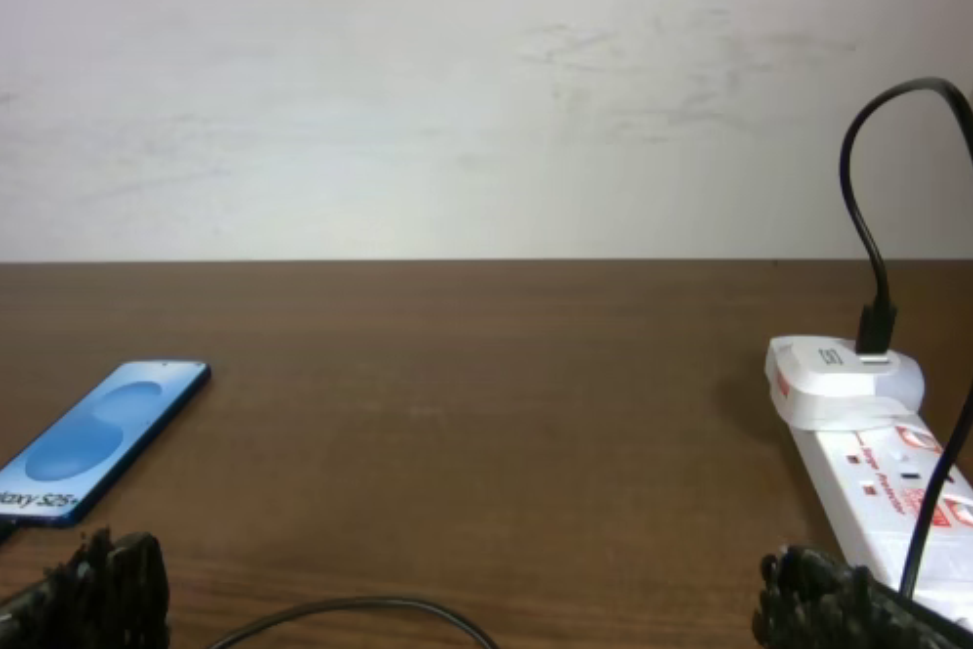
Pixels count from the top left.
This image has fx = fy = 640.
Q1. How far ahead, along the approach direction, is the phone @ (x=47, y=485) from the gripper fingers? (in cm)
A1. About 22.1cm, forward only.

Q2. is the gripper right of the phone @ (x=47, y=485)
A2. yes

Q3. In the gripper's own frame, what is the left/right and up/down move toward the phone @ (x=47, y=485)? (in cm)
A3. Move the gripper 24.8cm to the left and 15.7cm down.

